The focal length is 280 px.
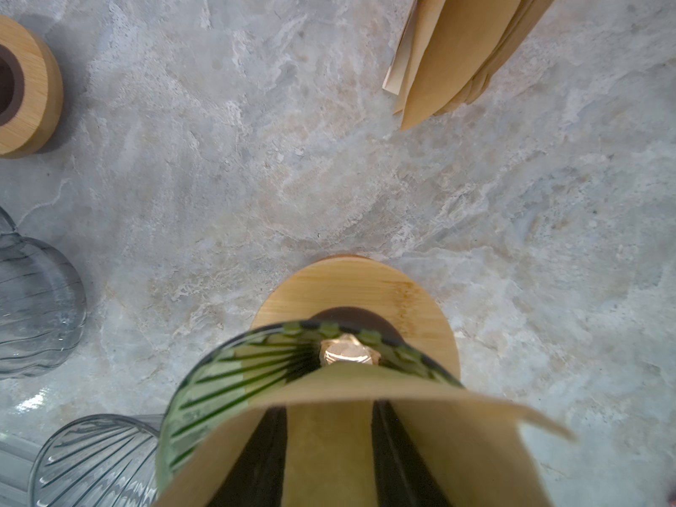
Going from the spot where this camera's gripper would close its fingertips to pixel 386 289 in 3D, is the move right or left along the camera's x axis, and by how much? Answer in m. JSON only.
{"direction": "right", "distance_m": 0.025}

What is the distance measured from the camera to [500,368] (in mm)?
225

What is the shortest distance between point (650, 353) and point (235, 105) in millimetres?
363

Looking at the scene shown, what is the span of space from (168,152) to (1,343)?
171 millimetres

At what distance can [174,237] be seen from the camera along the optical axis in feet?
0.777

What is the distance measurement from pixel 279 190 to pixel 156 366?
0.180 m

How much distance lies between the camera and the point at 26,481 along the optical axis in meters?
0.260

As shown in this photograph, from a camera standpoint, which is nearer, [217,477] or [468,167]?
[217,477]

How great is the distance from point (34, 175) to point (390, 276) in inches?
12.68

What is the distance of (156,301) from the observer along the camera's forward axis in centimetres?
24.1

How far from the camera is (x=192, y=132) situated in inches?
9.10

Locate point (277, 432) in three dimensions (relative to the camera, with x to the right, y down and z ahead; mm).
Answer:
(-17, 47, 79)

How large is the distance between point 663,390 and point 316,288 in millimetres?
279

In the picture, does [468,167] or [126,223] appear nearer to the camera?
[468,167]

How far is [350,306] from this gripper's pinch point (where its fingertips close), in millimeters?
45

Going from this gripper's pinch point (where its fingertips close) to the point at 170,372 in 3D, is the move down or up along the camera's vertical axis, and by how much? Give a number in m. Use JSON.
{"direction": "down", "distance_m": 0.047}

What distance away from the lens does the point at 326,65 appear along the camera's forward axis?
22.1 cm

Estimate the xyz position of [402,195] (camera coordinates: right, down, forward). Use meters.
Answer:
(0.049, -0.042, 0.223)

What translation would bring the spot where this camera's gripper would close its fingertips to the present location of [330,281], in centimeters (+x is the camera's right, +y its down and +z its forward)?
(0.0, -3.9, 3.4)

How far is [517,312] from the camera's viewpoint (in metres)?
0.222

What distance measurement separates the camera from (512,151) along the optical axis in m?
0.216

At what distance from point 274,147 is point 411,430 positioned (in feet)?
0.683

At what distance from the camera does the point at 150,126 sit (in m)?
0.233

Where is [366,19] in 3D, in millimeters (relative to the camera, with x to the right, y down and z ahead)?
(21, -168, 217)

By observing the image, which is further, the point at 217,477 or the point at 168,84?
the point at 168,84
